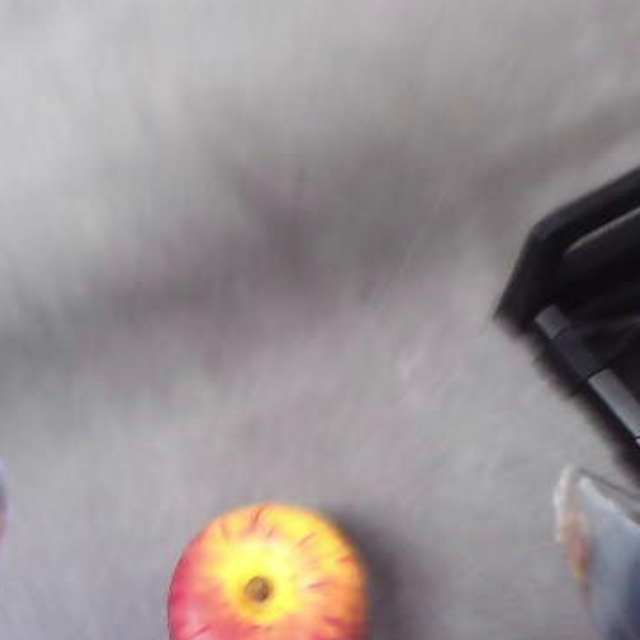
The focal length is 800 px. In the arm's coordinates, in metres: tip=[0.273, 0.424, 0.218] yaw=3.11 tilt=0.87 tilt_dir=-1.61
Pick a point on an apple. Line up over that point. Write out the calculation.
Apple: at (270, 603)
Spot straight below the gripper: (275, 627)
Gap right in the image ≈ -0.001 m
Gap up in the image ≈ 0.008 m
Image right, in the arm's axes = (cos(yaw), sin(yaw)) = (cos(3.11), sin(3.11)) = (-1.000, 0.032)
Image up, in the arm's axes = (-sin(yaw), cos(yaw)) = (-0.032, -1.000)
Move = gap right × image right + gap up × image up = -0.001 × (-1.000, 0.032) + 0.008 × (-0.032, -1.000) = (0.001, -0.008) m
Target = tip + move = (0.273, 0.424) + (0.001, -0.008) = (0.274, 0.416) m
Distance to move = √(0.001² + (-0.008)²) = 0.008 m
Already lined up (within 0.02 m)? 0.008 < 0.02, so yes
